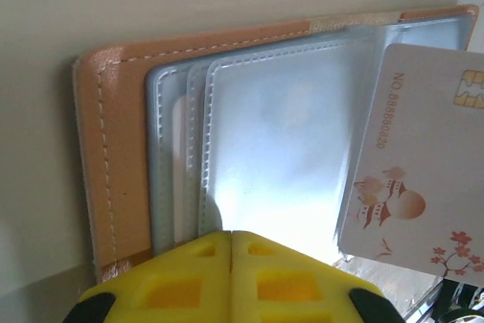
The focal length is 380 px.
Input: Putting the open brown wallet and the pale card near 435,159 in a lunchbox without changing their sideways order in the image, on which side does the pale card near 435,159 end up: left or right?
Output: right
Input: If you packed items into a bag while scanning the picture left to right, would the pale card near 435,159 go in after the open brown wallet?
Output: yes
